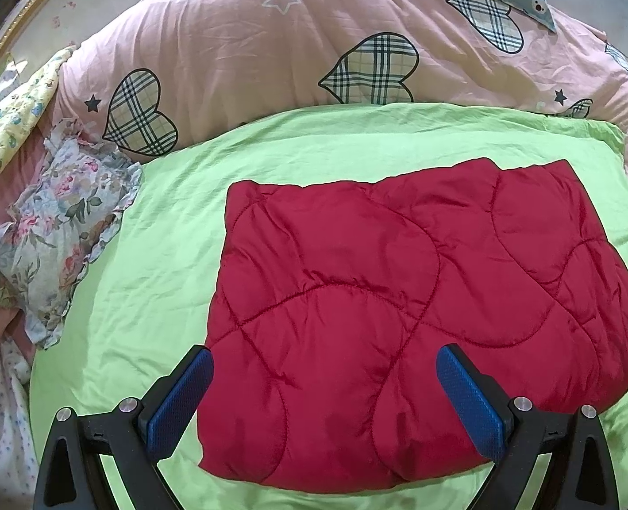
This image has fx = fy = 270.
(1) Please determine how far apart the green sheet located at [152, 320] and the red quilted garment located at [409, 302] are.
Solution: 358 millimeters
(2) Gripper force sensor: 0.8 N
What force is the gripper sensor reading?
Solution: The gripper force sensor reads 0.8 N.
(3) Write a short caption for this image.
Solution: A robot gripper is poised over folded quilted fabric on a bed.
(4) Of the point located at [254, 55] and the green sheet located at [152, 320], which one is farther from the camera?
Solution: the point located at [254, 55]
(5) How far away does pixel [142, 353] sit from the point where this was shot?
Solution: 330 millimeters
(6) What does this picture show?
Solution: Two black gripper fingers with blue pads reach toward a red quilted item lying on a light green sheet, with patterned pillows or bedding around the edges.
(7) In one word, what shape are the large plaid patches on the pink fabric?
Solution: Heart
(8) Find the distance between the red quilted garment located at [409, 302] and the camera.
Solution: 218 millimeters
